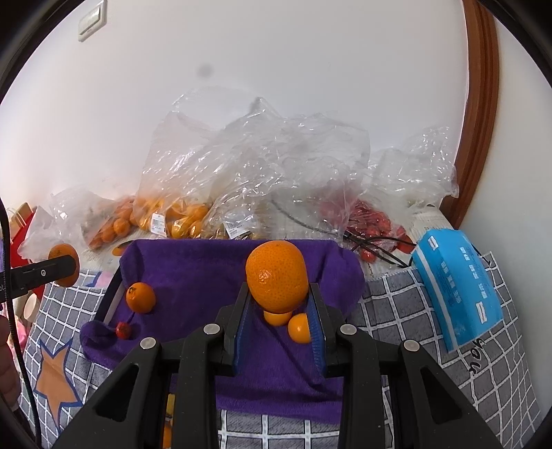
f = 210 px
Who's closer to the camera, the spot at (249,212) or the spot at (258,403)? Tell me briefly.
The spot at (258,403) is closer to the camera.
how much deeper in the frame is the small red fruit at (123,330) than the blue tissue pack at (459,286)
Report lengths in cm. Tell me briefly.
By about 2.6 cm.
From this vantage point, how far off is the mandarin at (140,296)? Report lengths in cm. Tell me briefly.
Depth: 22.2 cm.
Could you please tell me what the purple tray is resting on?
The purple tray is on a checked cloth.
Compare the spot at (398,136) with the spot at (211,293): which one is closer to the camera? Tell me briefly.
Should be the spot at (211,293).
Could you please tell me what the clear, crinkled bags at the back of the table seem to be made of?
Thin transparent plastic
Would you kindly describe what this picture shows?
A dark gripper holds an orange fruit above a purple tray on a table with a checked cloth, with clear plastic bags of fruit behind it and a blue packet to the right.
